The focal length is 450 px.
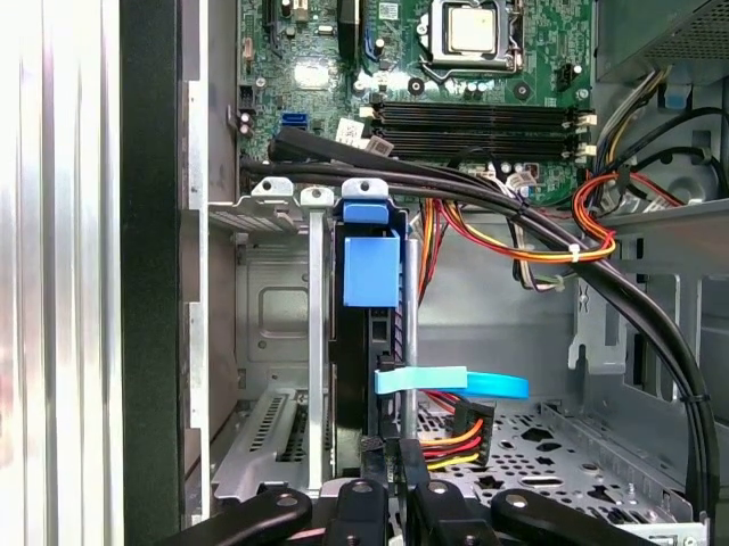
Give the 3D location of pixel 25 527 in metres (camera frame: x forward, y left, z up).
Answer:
(0.311, 0.236, -0.173)

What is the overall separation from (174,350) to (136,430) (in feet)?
0.097

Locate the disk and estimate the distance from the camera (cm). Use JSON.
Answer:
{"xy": [367, 340], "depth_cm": 17.5}

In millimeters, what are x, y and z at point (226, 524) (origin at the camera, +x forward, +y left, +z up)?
(95, 30, -52)

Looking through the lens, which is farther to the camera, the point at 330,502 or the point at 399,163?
the point at 399,163

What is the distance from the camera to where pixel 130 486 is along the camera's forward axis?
150 mm

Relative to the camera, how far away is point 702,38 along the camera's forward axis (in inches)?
10.39

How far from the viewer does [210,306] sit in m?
0.249

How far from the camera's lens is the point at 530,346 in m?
0.334

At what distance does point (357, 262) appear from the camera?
6.64 inches

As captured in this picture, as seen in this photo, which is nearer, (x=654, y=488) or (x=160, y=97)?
(x=160, y=97)

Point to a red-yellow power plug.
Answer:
(456, 439)

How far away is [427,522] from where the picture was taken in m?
0.098

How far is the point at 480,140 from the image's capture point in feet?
1.000

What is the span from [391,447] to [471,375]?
0.039m

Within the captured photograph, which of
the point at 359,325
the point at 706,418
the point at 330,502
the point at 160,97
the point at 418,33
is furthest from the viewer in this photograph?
the point at 418,33

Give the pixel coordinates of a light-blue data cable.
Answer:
[456,383]

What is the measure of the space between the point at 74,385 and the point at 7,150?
0.170 meters

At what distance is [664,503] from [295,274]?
24.2 centimetres

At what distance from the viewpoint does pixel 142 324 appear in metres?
0.148
